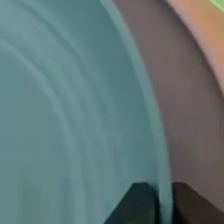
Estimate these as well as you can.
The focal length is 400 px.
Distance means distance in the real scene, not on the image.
The distance separating the point at (89, 102) and the point at (37, 41) is roughly 3.2cm.
Of the pair the point at (89, 102) and the point at (153, 44), the one farther out is the point at (153, 44).
The point at (37, 41) is at a depth of 14.9cm.
The camera is separated from the point at (40, 171) by 14.1cm.
Taking depth into account, the point at (65, 117) and the point at (40, 171) are 2.1cm apart.
